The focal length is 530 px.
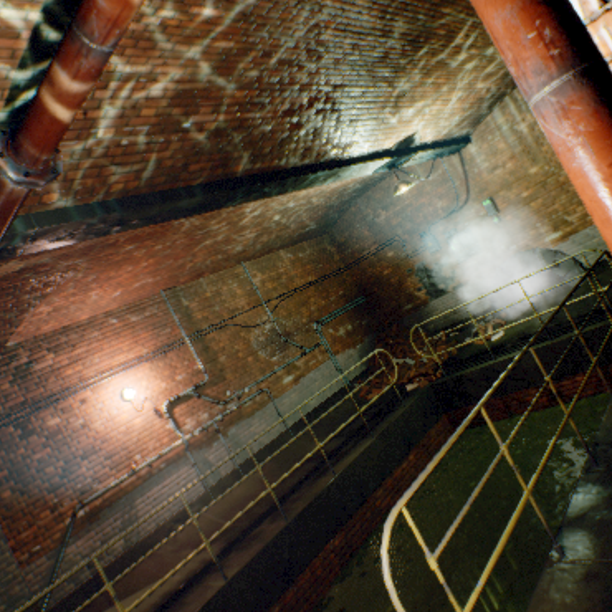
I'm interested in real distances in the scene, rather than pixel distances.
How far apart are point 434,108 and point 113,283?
619cm

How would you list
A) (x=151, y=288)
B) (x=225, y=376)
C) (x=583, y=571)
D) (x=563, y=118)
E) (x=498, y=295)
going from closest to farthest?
1. (x=563, y=118)
2. (x=583, y=571)
3. (x=151, y=288)
4. (x=225, y=376)
5. (x=498, y=295)

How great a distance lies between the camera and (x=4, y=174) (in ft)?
10.9

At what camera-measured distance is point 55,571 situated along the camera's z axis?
8096 mm

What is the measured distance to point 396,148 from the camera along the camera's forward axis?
9084 mm

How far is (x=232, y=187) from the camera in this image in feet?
20.6

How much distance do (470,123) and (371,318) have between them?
6.06m

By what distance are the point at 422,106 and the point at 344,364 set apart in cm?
708

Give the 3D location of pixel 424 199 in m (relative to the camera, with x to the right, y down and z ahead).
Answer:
(2.94, -2.65, 12.73)

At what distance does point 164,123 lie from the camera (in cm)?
473

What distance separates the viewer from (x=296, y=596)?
7.87 metres

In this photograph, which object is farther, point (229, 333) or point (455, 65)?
point (229, 333)

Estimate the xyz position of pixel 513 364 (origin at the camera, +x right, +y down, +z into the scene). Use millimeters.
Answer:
(1834, 506, 4531)

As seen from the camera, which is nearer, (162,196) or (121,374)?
(162,196)

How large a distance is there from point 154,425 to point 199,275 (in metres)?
3.27

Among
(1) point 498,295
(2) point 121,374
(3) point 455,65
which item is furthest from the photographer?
(1) point 498,295

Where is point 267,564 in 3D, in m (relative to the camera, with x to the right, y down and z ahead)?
(-0.51, 3.64, 7.69)

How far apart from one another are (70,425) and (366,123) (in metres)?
6.70

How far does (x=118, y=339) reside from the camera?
10026 millimetres

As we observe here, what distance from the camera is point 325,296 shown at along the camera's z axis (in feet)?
45.7

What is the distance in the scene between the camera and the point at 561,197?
10.7m

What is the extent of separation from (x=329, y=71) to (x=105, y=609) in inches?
309

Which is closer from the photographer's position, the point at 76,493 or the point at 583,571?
the point at 583,571
